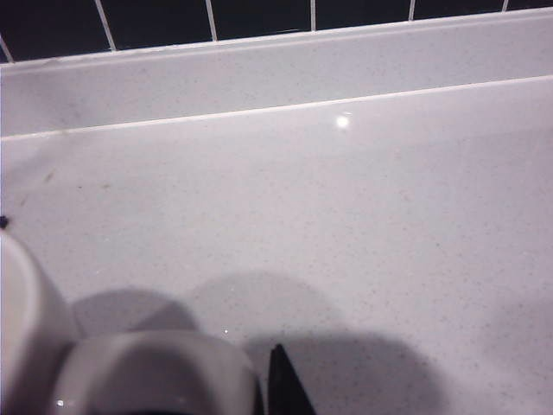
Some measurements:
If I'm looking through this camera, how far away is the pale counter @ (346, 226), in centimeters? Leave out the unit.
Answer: 22.0
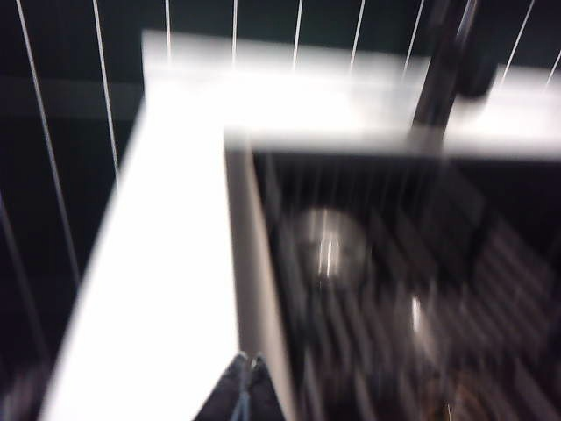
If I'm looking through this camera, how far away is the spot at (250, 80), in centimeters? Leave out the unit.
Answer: 51.1
